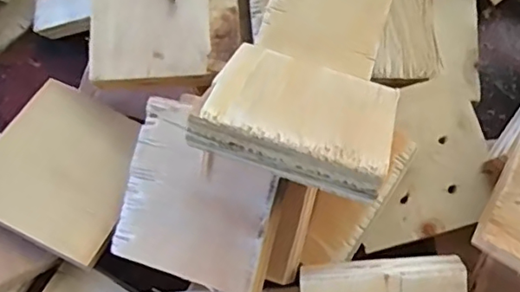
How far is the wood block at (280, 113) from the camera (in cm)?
27.6
